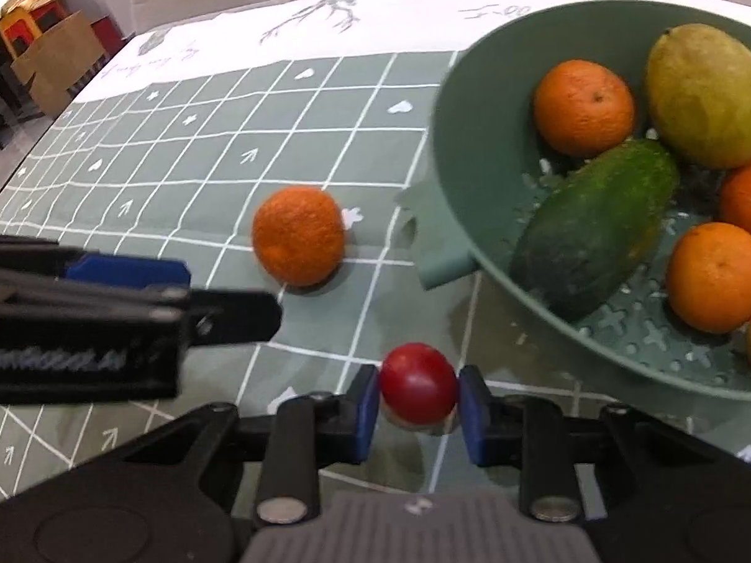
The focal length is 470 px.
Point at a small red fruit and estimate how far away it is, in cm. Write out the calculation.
Location: (417, 381)
Endpoints: (391, 351), (445, 416)
Apparent size = √((445 - 391)² + (416 - 351)²) = 85 px
Physical size ≈ 2.7 cm
Depth = focal length · physical size / apparent size = 470 · 2.7 / 85 = 14.9 cm
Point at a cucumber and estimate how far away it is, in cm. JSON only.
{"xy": [597, 227], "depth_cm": 11.4}
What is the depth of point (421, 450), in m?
0.168
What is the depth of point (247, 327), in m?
0.143
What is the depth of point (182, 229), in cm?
26.5
